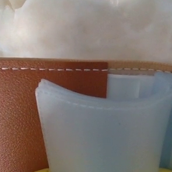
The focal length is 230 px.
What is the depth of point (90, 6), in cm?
10.1
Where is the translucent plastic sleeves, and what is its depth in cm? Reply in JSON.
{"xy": [102, 137], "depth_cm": 6.7}
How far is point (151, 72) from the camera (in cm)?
8.7
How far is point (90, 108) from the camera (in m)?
0.07
